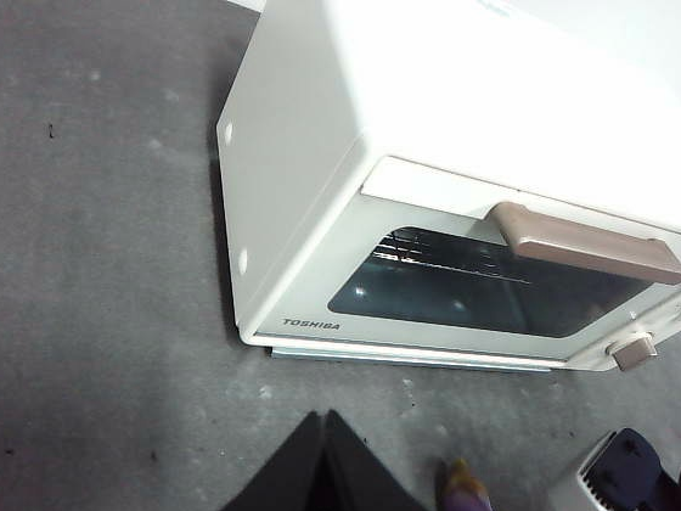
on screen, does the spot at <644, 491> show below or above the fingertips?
Below
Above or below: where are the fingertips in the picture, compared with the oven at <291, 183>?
Below
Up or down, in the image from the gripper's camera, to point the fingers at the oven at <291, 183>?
Up
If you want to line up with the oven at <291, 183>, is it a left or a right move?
Left
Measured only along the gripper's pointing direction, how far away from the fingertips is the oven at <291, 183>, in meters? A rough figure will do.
About 0.20 m
